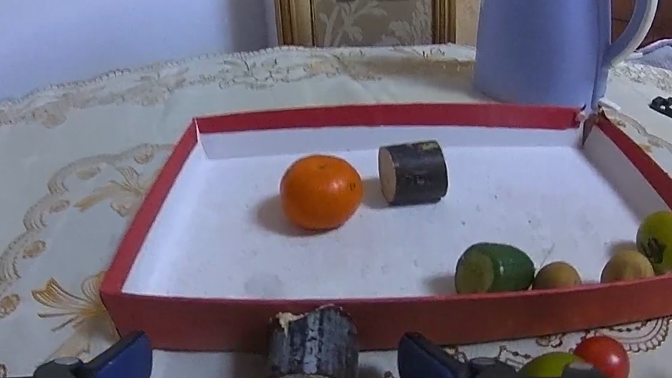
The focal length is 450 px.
If this photo were printed on thin paper and viewed from the front, which side would the blue kettle be on, left or right?
Answer: right
If you packed items into a bag while scanning the picture left to right, would the red tomato @ column 602, row 351 go in after the orange fruit @ column 322, row 189?
Answer: yes
Which side of the orange fruit @ column 322, row 189, right or left as the camera sees it, would you poke so that it slides closer to the red tomato @ column 602, row 351?
Answer: left
If both were the same real size, which would look bigger in the photo: the blue kettle or the orange fruit @ column 322, row 189?
Answer: the orange fruit
Cropping away the half of the image without the blue kettle, which half would be kept, left or right?
Answer: right
